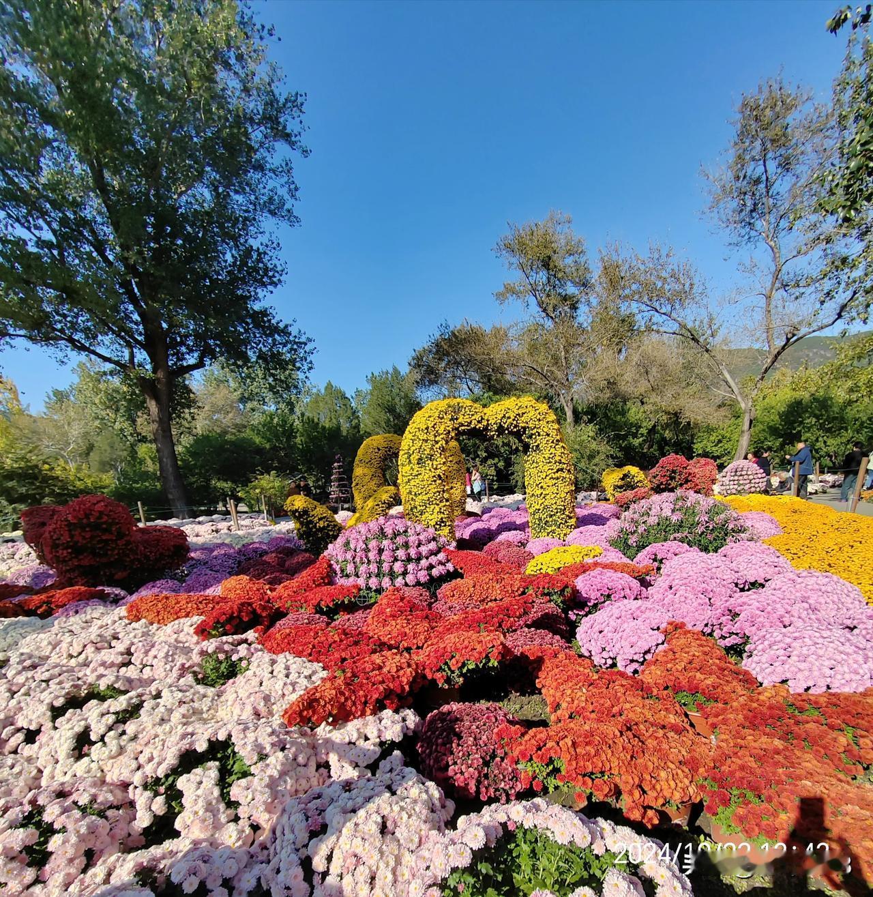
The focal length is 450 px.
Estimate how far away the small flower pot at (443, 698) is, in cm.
310.5
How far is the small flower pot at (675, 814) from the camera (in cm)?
209.4
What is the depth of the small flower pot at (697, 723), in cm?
256.8
